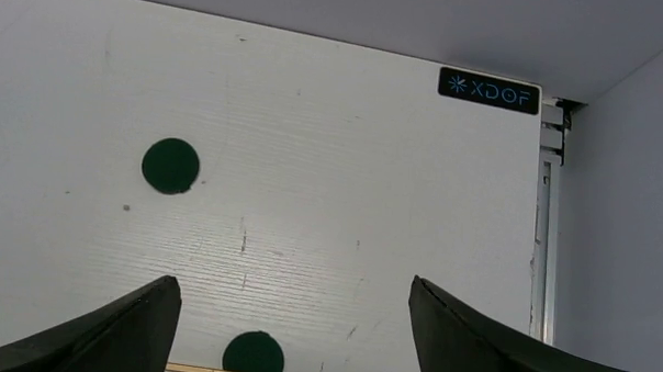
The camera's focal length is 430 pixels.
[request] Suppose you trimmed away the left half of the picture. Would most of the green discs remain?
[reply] no
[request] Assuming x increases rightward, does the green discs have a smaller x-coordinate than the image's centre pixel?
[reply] yes
